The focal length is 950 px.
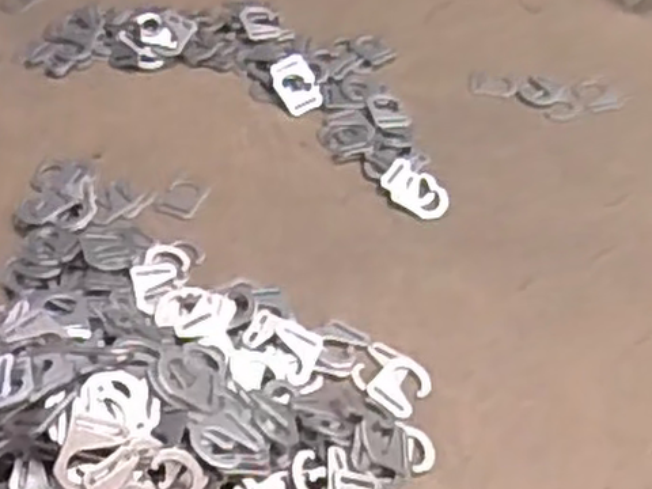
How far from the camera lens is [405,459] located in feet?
2.03

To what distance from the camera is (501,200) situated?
0.80 metres

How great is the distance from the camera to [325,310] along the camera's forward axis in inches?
27.81

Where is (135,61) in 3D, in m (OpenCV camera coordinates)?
(-0.180, -0.171, 0.884)

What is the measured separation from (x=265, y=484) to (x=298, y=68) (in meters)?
0.44

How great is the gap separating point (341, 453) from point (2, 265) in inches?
11.85

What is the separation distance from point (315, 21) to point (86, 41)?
0.752 feet

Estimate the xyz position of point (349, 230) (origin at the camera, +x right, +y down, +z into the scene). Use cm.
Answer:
(1.7, -1.1, 77.3)

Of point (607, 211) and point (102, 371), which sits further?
point (607, 211)

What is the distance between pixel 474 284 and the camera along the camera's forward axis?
73.6 centimetres

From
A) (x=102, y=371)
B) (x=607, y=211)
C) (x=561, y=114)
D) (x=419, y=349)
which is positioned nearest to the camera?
(x=102, y=371)

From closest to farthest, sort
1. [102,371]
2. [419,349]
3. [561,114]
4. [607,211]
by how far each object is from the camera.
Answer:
[102,371]
[419,349]
[607,211]
[561,114]

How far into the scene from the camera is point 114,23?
2.978 ft

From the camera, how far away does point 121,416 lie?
20.77 inches

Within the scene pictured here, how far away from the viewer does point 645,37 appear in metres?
0.98

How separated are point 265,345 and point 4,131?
32.9 cm

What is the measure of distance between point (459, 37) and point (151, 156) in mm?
342

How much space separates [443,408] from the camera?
2.153ft

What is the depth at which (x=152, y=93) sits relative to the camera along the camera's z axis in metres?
0.87

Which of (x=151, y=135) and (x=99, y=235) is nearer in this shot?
(x=99, y=235)

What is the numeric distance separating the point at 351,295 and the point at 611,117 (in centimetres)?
32.7

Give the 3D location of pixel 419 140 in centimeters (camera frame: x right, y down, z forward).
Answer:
(7.9, -9.1, 84.6)
